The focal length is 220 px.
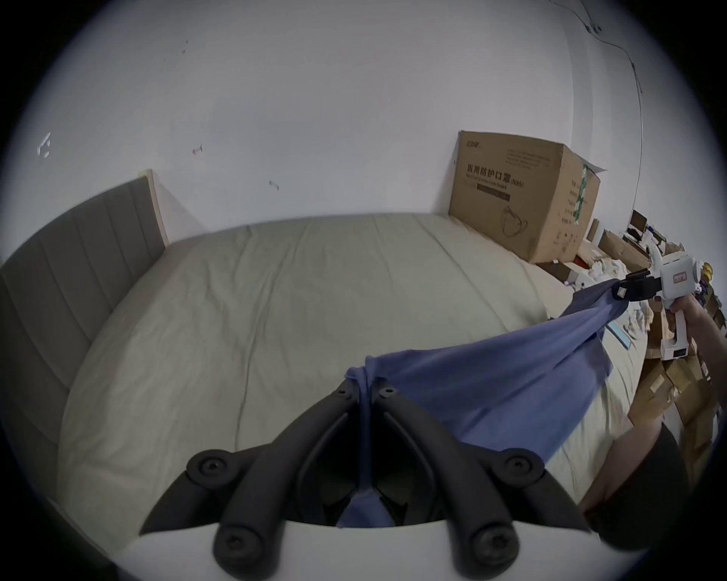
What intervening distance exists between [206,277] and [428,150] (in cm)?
111.1

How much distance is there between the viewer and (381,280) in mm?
518

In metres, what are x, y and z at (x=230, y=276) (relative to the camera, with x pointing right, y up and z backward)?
(-0.363, 0.040, -0.512)

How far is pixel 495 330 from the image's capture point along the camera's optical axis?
15.25 inches

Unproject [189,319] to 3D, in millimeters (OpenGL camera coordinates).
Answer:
(-384, -63, -370)

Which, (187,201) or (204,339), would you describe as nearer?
(204,339)

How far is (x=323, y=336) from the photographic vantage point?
36.6 cm

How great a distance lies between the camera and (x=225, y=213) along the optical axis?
81.6 cm

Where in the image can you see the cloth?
(492, 376)

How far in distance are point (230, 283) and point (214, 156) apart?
652 mm

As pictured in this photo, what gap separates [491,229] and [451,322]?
710 mm

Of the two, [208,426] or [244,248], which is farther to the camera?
[244,248]

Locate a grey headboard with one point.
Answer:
[70, 275]

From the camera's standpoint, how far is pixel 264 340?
34.9 centimetres

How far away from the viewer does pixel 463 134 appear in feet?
2.849

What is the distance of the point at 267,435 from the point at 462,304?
0.447m

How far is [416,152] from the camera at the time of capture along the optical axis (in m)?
0.909

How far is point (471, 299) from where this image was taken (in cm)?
47.2

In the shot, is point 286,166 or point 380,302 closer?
point 380,302
